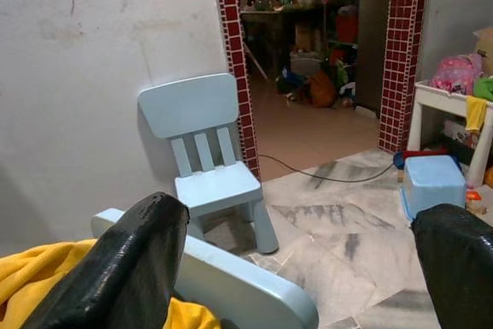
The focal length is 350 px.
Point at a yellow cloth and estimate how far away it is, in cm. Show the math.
Pixel: (475, 104)
Edges: (475, 132), (476, 97)
Apparent size = sqrt((476 - 475)^2 + (132 - 97)^2) = 35 px
True size: about 13.2 cm
Depth = focal length * true size / apparent size = 350 * 13.2 / 35 = 132.0 cm
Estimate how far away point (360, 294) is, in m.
1.055
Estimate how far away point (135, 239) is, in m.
0.068
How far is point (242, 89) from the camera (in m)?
1.262
